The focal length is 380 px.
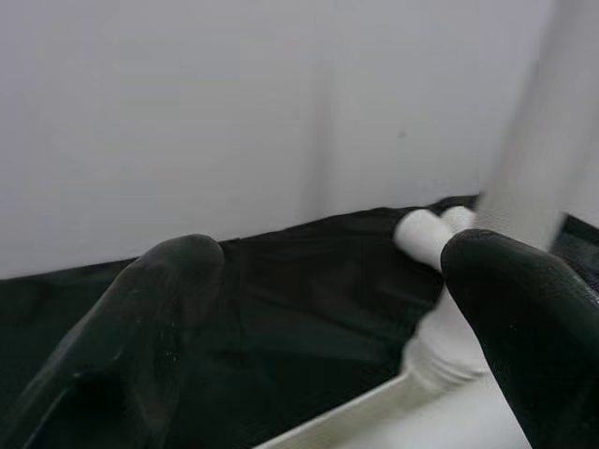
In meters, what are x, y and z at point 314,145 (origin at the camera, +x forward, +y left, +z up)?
(0.407, -0.014, 0.082)

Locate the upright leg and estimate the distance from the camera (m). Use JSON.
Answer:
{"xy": [530, 158], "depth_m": 0.147}

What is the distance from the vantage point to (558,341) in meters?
0.063

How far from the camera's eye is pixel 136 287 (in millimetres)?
68

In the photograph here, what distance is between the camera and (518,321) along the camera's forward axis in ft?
0.235

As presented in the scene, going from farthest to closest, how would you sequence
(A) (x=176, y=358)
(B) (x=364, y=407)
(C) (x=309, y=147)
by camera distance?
(C) (x=309, y=147) > (B) (x=364, y=407) > (A) (x=176, y=358)

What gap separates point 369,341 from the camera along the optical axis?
0.295m

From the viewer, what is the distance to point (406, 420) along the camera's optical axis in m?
0.179

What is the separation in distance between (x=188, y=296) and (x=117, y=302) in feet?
0.047

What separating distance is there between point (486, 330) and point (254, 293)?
0.277m

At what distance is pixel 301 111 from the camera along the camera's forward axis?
1.239ft

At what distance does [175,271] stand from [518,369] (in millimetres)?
69

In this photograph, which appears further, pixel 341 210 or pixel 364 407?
pixel 341 210

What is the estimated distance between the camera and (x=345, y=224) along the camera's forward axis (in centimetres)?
47.0

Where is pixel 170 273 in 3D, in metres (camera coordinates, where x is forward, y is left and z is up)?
(0.074, 0.026, -0.010)

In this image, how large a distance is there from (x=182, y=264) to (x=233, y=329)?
0.761ft

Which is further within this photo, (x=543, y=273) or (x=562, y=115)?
(x=562, y=115)

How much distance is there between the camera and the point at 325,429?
0.200 metres
